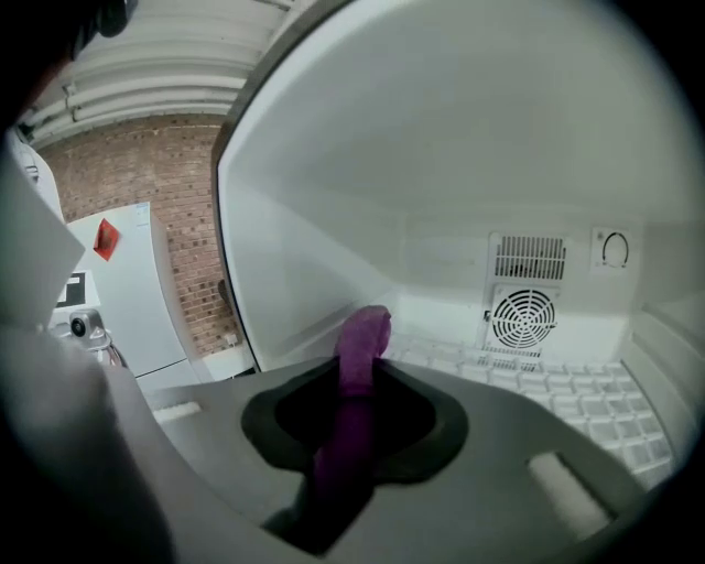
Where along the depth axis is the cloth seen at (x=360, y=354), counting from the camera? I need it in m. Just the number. 0.096
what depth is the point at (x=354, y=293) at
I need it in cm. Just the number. 15.8
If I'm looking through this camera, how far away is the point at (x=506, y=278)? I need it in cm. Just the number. 15.4
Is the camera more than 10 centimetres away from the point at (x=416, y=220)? yes
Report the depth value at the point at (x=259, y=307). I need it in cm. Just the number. 8.9
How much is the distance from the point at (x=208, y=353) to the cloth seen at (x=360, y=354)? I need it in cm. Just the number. 165.9
